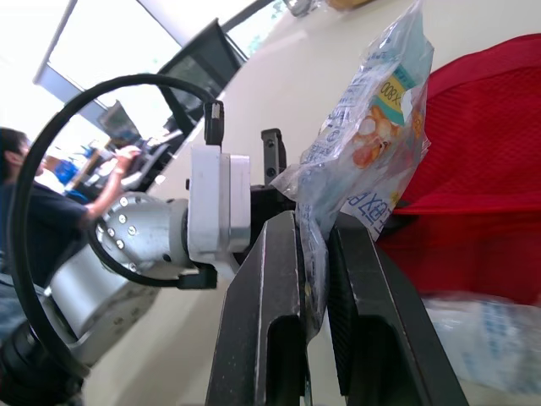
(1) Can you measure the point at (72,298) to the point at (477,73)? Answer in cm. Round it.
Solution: 32 cm
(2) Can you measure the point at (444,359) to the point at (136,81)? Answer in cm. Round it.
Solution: 18 cm
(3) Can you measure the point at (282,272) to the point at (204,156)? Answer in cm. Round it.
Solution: 9 cm
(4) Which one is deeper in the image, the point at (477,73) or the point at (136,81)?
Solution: the point at (477,73)
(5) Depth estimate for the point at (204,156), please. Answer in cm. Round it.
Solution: 14 cm
